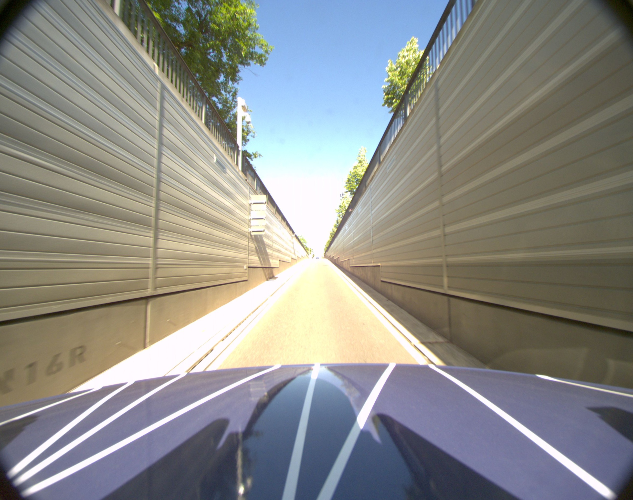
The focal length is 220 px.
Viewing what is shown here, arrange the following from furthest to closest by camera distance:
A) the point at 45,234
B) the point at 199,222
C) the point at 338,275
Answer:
the point at 338,275 → the point at 199,222 → the point at 45,234

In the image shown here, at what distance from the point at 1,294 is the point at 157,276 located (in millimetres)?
1896

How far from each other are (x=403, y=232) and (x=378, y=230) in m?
2.19

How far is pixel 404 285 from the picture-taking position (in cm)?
539

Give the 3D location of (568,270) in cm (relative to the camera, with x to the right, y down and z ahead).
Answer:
(208, 15, 184)

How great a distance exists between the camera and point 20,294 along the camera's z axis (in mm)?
2084

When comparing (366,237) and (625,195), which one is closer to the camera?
(625,195)

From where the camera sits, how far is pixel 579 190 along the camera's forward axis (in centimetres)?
175

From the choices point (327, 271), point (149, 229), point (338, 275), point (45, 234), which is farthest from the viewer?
point (327, 271)

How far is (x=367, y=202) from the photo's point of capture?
9.12m

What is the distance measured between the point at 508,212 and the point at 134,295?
16.5ft

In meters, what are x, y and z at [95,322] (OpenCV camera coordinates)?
(-2.80, 0.88, 2.81)

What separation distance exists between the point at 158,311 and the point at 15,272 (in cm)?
200

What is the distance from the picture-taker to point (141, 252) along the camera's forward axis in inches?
138

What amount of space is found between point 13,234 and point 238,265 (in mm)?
5659

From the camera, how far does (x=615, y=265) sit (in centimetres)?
155

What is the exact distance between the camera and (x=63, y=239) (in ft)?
7.97

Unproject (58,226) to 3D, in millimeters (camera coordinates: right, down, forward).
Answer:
(-2796, -280, 2399)

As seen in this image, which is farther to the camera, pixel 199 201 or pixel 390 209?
pixel 390 209

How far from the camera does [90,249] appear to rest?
2.74 metres

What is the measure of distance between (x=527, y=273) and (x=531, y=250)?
226mm

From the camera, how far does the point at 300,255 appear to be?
110ft

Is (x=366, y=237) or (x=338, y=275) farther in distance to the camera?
(x=338, y=275)
